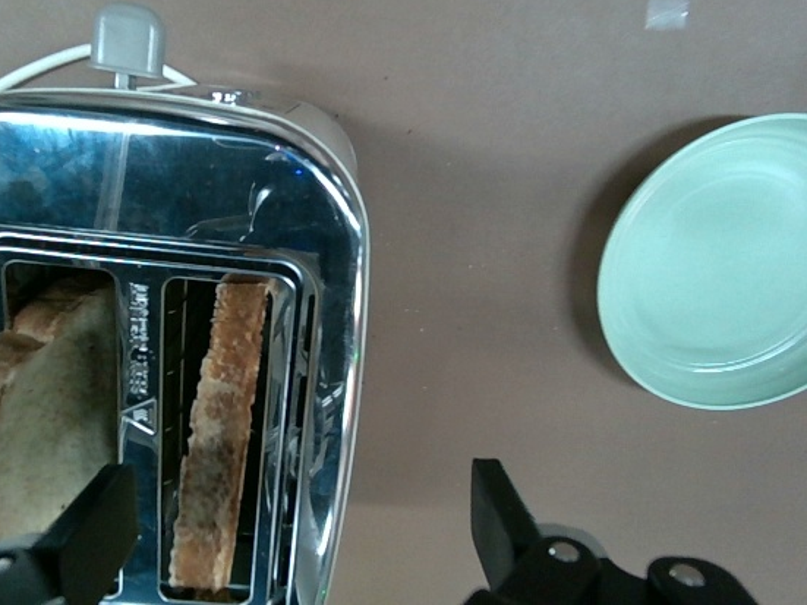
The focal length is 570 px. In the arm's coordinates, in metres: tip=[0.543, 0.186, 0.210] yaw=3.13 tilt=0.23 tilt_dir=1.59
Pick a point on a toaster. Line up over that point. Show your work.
Toaster: at (173, 188)
Where the gripper would land: (312, 405)
Gap right in the picture: about -0.039 m
Gap up in the picture: about 0.078 m
Picture right, in the arm's axes = (cos(yaw), sin(yaw)) = (cos(3.13), sin(3.13)) = (-1.000, 0.012)
Picture up, in the arm's axes = (-sin(yaw), cos(yaw)) = (-0.012, -1.000)
Move = gap right * picture right + gap up * picture up = -0.039 * (-1.000, 0.012) + 0.078 * (-0.012, -1.000) = (0.038, -0.078) m
New position = tip + move = (0.543, 0.186) + (0.038, -0.078) = (0.581, 0.108) m
Length of the move = sqrt(0.038^2 + (-0.078)^2) = 0.087 m
Already lined up (within 0.02 m)? 0.087 >= 0.02, so no
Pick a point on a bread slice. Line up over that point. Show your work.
Bread slice: at (213, 466)
Where the gripper would land: (312, 405)
Gap right in the picture: about -0.034 m
Gap up in the picture: about -0.017 m
Picture right, in the arm's axes = (cos(yaw), sin(yaw)) = (cos(3.13), sin(3.13)) = (-1.000, 0.012)
Picture up, in the arm's axes = (-sin(yaw), cos(yaw)) = (-0.012, -1.000)
Move = gap right * picture right + gap up * picture up = -0.034 * (-1.000, 0.012) + (-0.017) * (-0.012, -1.000) = (0.034, 0.017) m
New position = tip + move = (0.543, 0.186) + (0.034, 0.017) = (0.577, 0.203) m
Length of the move = sqrt(0.034^2 + 0.017^2) = 0.038 m
Already lined up (within 0.02 m)? 0.038 >= 0.02, so no
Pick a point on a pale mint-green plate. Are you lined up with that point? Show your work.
Pale mint-green plate: at (705, 260)
Where the gripper would land: (312, 405)
Gap right in the picture: about 0.252 m
Gap up in the picture: about -0.009 m, after correcting for the viewing angle (in raw pixels, the point is above the landing spot)
Picture right, in the arm's axes = (cos(yaw), sin(yaw)) = (cos(3.13), sin(3.13)) = (-1.000, 0.012)
Picture up, in the arm's axes = (-sin(yaw), cos(yaw)) = (-0.012, -1.000)
Move = gap right * picture right + gap up * picture up = 0.252 * (-1.000, 0.012) + (-0.009) * (-0.012, -1.000) = (-0.252, 0.012) m
New position = tip + move = (0.543, 0.186) + (-0.252, 0.012) = (0.291, 0.198) m
Length of the move = sqrt((-0.252)^2 + 0.012^2) = 0.252 m
Lined up (within 0.02 m)? 0.252 >= 0.02, so no
